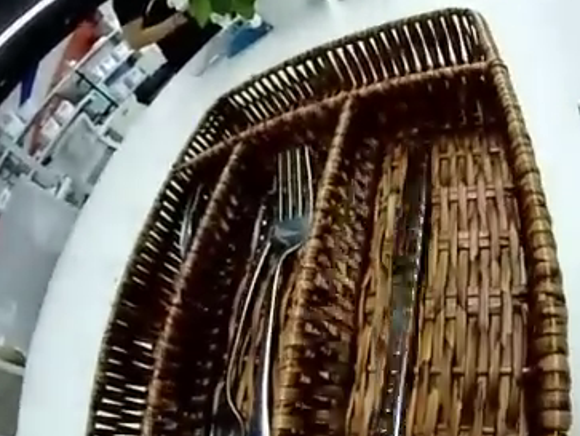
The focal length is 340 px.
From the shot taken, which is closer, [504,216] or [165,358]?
[504,216]

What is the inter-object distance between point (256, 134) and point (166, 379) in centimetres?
16.2

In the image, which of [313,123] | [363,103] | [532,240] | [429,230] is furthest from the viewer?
[313,123]

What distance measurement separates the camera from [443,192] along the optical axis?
0.533 feet

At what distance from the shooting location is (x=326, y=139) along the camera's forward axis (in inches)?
8.27

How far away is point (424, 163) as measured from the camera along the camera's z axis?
179mm

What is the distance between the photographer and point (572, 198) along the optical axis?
12.1cm

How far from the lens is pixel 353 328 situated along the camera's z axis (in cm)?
14.3

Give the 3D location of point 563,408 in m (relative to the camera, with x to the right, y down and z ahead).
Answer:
(0.063, 0.043, 0.050)

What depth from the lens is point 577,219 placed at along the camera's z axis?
11.4 centimetres

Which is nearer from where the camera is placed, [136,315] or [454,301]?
[454,301]

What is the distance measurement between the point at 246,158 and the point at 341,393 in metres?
0.164

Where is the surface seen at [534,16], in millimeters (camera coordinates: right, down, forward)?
(216, -220, 228)

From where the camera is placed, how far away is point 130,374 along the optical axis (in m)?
0.208

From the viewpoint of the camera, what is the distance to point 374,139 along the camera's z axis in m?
0.195

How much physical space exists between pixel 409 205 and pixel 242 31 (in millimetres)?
695

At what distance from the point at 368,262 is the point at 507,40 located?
240 millimetres

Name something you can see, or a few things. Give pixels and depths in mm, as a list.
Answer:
- brown wicker basket [544, 352]: 62 mm
- knife [397, 312]: 140 mm
